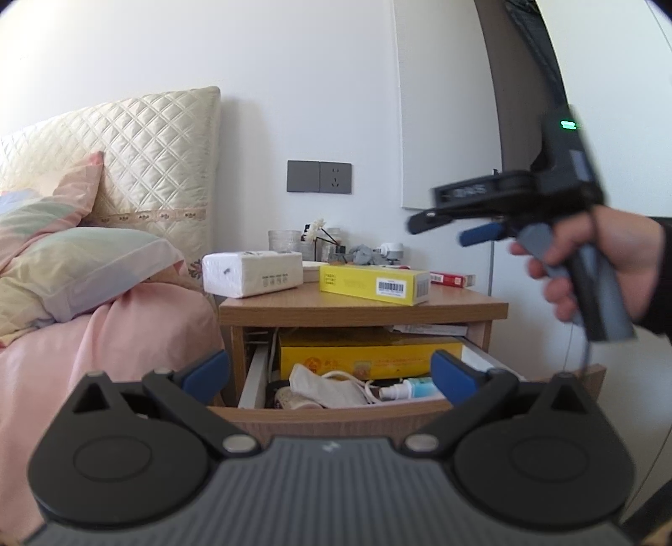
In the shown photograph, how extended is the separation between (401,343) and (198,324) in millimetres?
337

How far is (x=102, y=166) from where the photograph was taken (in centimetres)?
56.0

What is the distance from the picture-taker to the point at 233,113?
28.79 inches

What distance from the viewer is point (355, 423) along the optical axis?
182mm

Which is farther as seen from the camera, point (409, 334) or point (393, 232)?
point (393, 232)

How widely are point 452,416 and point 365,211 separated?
79.3 centimetres

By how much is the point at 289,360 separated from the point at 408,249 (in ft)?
1.904

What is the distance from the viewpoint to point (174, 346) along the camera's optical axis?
38.3 centimetres

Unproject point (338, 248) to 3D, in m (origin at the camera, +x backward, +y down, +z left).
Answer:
(-0.751, -0.075, -0.013)

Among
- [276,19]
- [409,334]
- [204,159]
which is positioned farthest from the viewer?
[276,19]

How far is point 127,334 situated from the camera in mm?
304

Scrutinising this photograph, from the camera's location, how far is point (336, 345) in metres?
0.402

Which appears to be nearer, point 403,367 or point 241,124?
point 403,367

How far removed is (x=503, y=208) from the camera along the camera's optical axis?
0.208 meters

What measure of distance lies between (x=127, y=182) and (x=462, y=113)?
37.33 inches

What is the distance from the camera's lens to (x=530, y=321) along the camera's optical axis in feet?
2.376

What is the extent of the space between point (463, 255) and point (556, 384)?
891 millimetres

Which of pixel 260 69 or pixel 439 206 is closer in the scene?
pixel 439 206

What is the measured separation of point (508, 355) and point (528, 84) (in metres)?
0.978

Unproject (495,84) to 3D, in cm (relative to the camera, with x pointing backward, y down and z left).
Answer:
(-80.2, -66.6, -55.4)

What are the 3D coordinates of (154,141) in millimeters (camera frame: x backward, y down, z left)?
(-587, -321, 417)

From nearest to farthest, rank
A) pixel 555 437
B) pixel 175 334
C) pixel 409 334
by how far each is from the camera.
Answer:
pixel 555 437, pixel 175 334, pixel 409 334

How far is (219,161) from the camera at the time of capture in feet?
2.446
